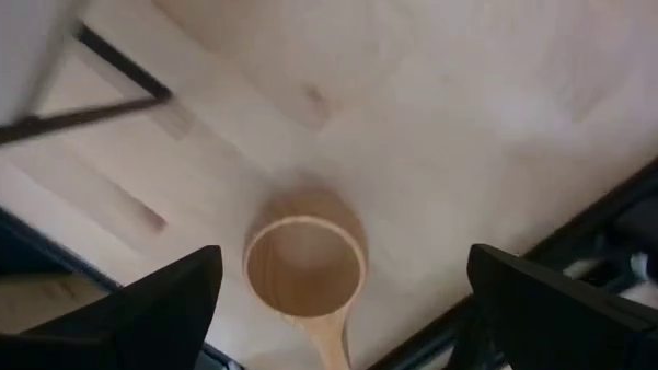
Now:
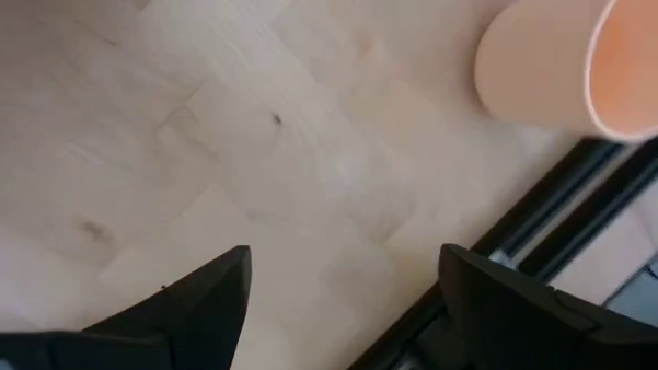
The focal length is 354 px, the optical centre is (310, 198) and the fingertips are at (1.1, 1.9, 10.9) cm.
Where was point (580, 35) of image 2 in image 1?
out of view
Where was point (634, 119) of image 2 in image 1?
out of view
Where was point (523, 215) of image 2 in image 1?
out of view
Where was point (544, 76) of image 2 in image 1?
out of view
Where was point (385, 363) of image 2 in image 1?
[575, 242]
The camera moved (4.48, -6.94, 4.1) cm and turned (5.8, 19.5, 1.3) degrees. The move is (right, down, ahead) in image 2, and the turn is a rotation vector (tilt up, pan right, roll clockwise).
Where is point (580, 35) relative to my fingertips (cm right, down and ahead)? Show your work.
In image 1: out of view, so can't triangulate
Depth by eye ≈ 16.4 cm
Right of the camera ≈ 12.7 cm
Down from the camera ≈ -7.7 cm
Offset = (right, down, depth) − fingertips = (12.7, -7.7, 16.4) − (1.1, 1.9, 10.9) = (11.6, -9.6, 5.5) cm
Between the fingers? no
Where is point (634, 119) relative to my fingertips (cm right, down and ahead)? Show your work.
In image 1: out of view, so can't triangulate
Depth by eye ≈ 19.1 cm
Right of the camera ≈ 17.7 cm
Down from the camera ≈ -4.3 cm
Offset = (right, down, depth) − fingertips = (17.7, -4.3, 19.1) − (1.1, 1.9, 10.9) = (16.6, -6.2, 8.2) cm
Between the fingers? no
